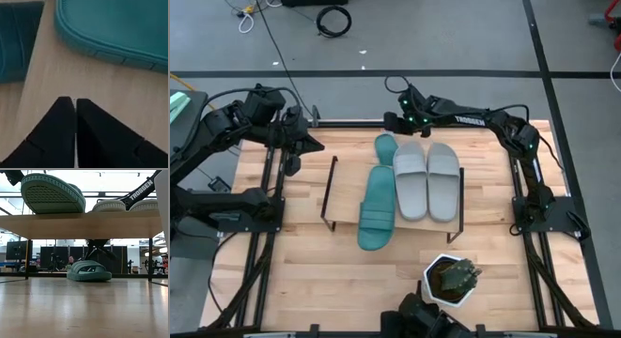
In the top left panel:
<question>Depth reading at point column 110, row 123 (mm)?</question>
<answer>87 millimeters</answer>
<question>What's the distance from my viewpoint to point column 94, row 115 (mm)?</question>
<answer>91 millimeters</answer>
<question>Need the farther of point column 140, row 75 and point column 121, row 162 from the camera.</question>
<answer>Point column 140, row 75</answer>
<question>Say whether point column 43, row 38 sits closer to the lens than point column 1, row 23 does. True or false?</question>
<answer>True</answer>
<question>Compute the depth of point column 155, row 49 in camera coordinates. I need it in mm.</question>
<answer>294 millimeters</answer>
